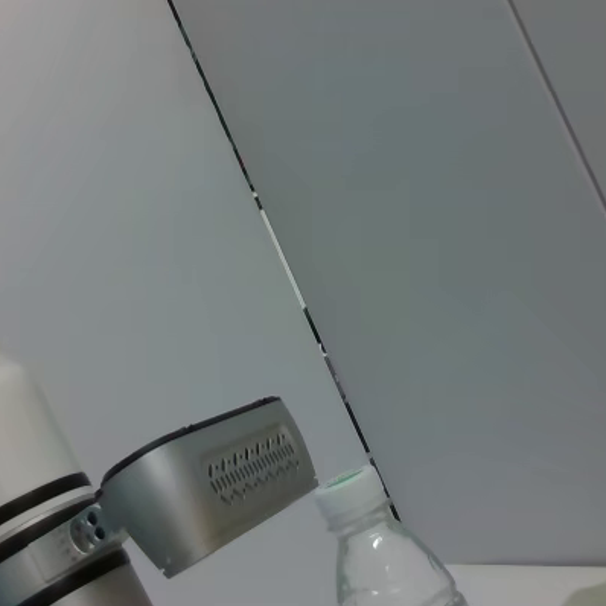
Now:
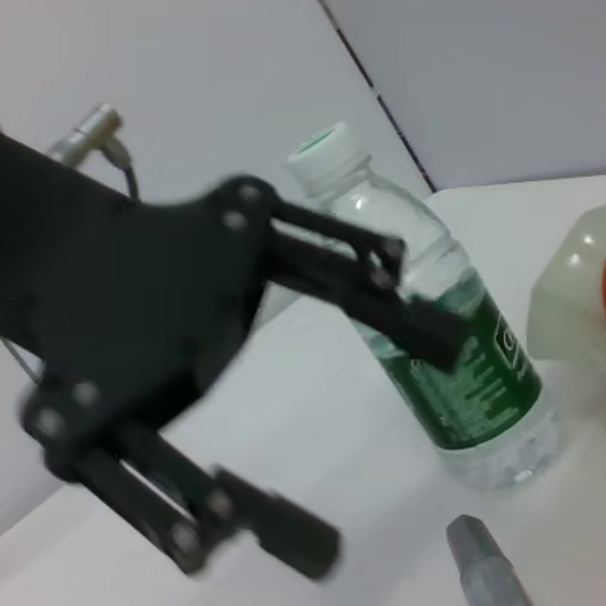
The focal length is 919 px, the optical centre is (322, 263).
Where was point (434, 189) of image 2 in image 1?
hidden
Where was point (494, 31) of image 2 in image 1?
[490, 416]
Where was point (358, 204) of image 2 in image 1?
[375, 543]
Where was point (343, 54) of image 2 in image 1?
[346, 419]
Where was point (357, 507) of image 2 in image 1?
out of view
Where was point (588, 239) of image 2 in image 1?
out of view
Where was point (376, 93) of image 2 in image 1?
[373, 460]
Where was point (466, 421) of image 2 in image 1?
out of view
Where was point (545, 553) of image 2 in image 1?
out of view
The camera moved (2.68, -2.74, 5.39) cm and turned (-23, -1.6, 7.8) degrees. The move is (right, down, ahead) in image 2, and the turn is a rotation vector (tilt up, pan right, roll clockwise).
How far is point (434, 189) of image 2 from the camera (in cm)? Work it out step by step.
Same point in image 1: hidden, so can't triangulate
Depth by eye ≈ 91.6 cm
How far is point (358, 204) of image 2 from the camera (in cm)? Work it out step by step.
Same point in image 1: (375, 543)
Lens distortion: small
With the camera's turn undone = (375, 543) rotated by (23, 1.6, -7.8) degrees = (410, 156)
Parallax in x = 410 - 358 = 52 px
Pixels from centre = 410 - 322 = 88 px
Depth = (focal length * move right - pixels from centre * move ahead) / parallax = (919 * 2.68 - 88 * 5.39) / 52 = (2462.92 - 474.32) / 52 = 1988.6 / 52 = 38.2 cm
